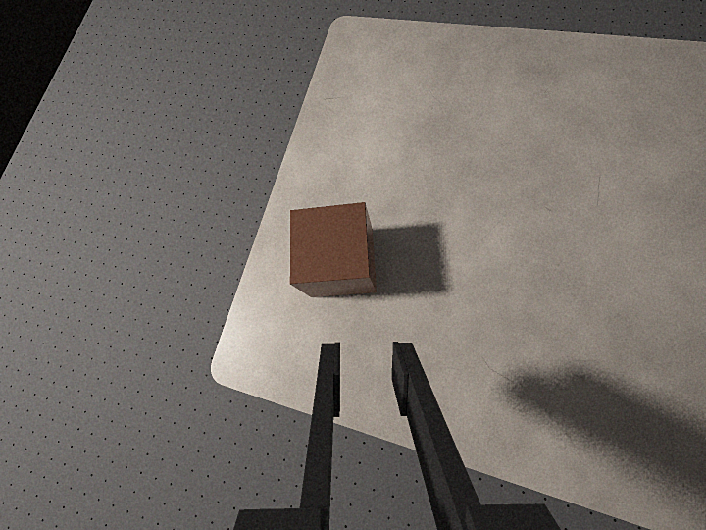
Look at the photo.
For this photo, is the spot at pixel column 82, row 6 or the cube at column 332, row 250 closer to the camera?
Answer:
The cube at column 332, row 250.
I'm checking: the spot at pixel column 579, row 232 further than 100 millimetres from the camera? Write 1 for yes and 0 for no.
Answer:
1
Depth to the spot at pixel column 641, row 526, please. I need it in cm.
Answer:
That's 18.5 centimetres.
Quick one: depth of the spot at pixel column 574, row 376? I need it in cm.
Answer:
It's 20.8 centimetres away.
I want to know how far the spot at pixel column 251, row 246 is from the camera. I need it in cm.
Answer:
It's 26.4 centimetres away.
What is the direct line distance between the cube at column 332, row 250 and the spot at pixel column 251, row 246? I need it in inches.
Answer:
About 3.6 inches.
